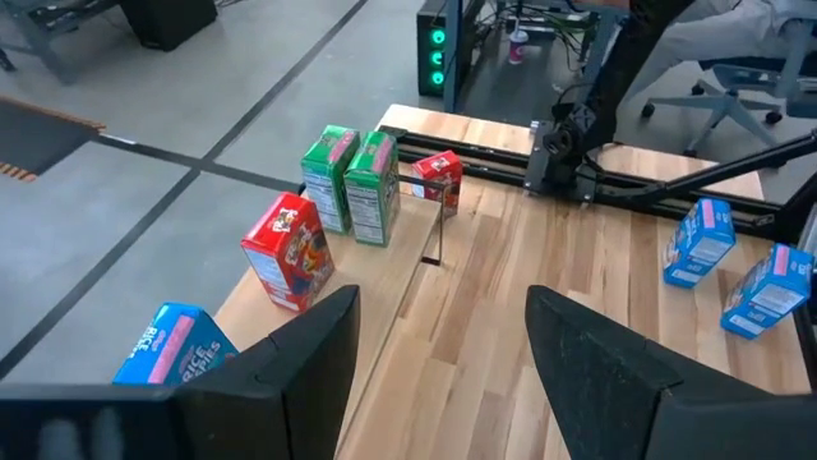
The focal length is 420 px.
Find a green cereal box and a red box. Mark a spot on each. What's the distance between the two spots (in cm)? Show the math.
Green cereal box: at (373, 191), depth ≈ 44.8 cm
Red box: at (285, 244), depth ≈ 39.1 cm
Difference across the image ≈ 9.6 cm
Depth difference = 44.8 - 39.1 = 5.7 cm
Distance = √(difference across the image² + depth difference²) = √(9.6² + 5.7²) = 11.2 cm
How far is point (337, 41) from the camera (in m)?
2.944
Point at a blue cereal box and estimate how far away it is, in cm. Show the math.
Pixel: (702, 242)
Edges: (668, 282), (728, 206)
Size in the image = √((728 - 668)² + (282 - 206)²) = 97 px
Real size ≈ 13.9 cm
Distance from the camera = focal length × real size / size in the image = 420 × 13.9 / 97 = 60.2 cm
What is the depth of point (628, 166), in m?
0.813
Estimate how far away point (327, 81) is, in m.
2.614
